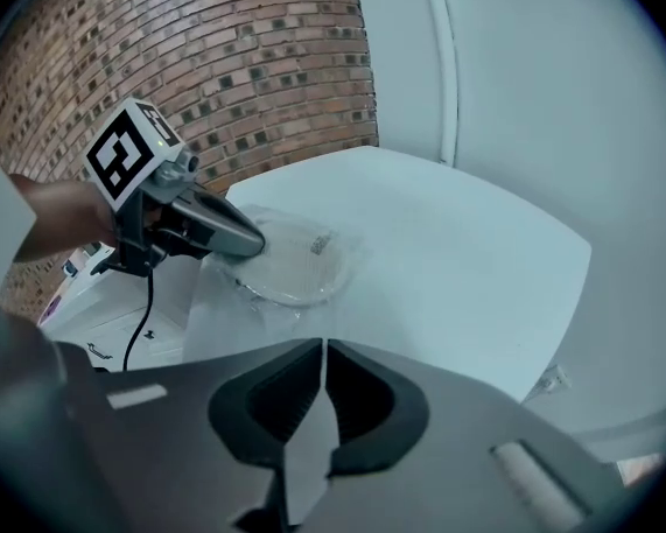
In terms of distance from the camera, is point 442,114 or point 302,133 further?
point 302,133

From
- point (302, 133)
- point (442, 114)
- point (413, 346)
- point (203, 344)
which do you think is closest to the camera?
point (413, 346)

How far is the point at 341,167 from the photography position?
475mm

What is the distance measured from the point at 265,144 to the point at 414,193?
2.016ft

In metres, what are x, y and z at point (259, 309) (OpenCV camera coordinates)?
(-0.077, 0.046, 0.175)

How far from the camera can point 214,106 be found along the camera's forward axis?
0.410 meters

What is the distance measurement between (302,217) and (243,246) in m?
0.143

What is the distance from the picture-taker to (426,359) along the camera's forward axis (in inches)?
4.75

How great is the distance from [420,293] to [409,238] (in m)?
0.085

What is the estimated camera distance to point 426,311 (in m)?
0.147

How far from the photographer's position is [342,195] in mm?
335

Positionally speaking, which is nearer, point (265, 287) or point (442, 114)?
point (265, 287)

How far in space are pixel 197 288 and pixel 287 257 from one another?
5.87 inches

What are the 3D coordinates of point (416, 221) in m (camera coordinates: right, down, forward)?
(0.124, -0.065, 0.239)

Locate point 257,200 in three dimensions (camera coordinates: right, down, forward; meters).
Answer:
(-0.191, -0.166, 0.401)

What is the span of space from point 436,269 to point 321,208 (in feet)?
0.716

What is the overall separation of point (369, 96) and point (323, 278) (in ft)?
2.782

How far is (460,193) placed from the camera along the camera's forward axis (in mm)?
281

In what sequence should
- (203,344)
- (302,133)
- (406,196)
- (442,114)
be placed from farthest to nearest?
1. (302,133)
2. (442,114)
3. (406,196)
4. (203,344)

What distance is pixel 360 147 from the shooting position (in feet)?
2.134

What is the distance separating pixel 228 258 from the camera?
0.613ft

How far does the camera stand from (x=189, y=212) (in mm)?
122
